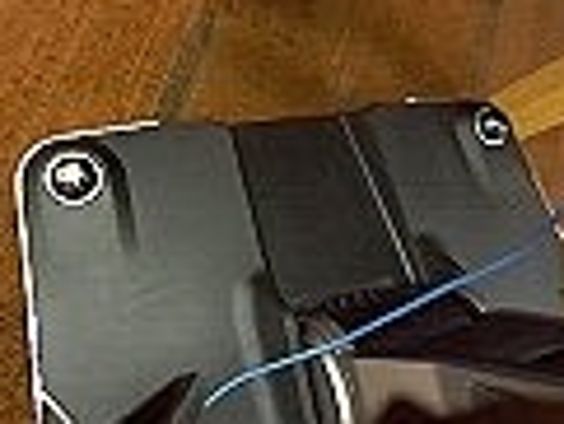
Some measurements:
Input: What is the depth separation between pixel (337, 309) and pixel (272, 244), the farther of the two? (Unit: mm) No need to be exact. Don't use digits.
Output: sixty-four millimetres
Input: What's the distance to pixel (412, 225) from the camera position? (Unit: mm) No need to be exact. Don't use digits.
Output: five hundred twenty millimetres
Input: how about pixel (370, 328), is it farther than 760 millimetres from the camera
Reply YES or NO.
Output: NO
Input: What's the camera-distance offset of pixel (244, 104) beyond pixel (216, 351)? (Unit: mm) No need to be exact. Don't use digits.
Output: four hundred one millimetres
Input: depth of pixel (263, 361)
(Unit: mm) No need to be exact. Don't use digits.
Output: four hundred eighteen millimetres
